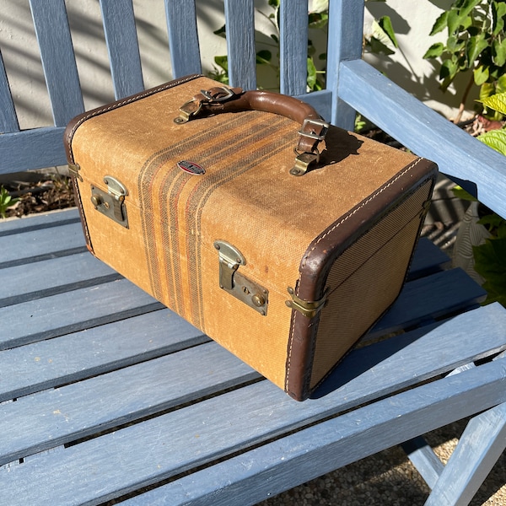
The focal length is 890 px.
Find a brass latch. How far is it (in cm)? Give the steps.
Location: (239, 279)
Edge pixels: (214, 241), (264, 315)
Span in the image = sqrt((264 - 214)^2 + (315 - 241)^2) = 89 px
Physical span: about 8.8 cm
Depth = focal length * physical span / span in the image = 890 * 8.8 / 89 = 88.0 cm
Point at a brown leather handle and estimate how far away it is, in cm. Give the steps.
Location: (265, 104)
Edge pixels: (196, 95), (324, 136)
Span in the image = sqrt((324 - 196)^2 + (136 - 95)^2) = 134 px
Physical span: about 15.0 cm
Depth = focal length * physical span / span in the image = 890 * 15.0 / 134 = 99.6 cm
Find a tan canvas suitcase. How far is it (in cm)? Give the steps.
Location: (250, 220)
Edge pixels: (67, 131), (399, 291)
Span in the image = sqrt((399 - 67)^2 + (291 - 131)^2) = 369 px
Physical span: about 38.0 cm
Depth = focal length * physical span / span in the image = 890 * 38.0 / 369 = 91.7 cm
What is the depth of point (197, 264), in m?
0.913
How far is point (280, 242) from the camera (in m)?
0.824
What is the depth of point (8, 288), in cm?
105.3
